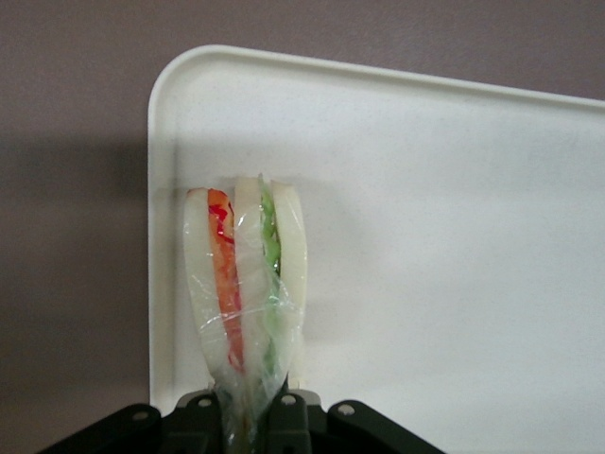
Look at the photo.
Q1. For the sandwich at pixel x=247, y=294 and the spot at pixel x=550, y=245, whose distance to the camera is larger?
A1. The spot at pixel x=550, y=245

Q2. I'd like to know the distance between the spot at pixel x=8, y=311 and the sandwich at pixel x=247, y=294. (in metres)
A2. Roughly 0.16 metres

Q3. Does the spot at pixel x=581, y=425 fall at a range of less than 0.2 metres from the camera?
A3. No

Q4. what depth is the spot at pixel x=565, y=26 at
(in metres)
A4. Roughly 0.20 metres

Q5. Could you tell me how far apart the spot at pixel x=389, y=288 and the spot at pixel x=565, y=26 really are? (in metres)
A5. Roughly 0.18 metres

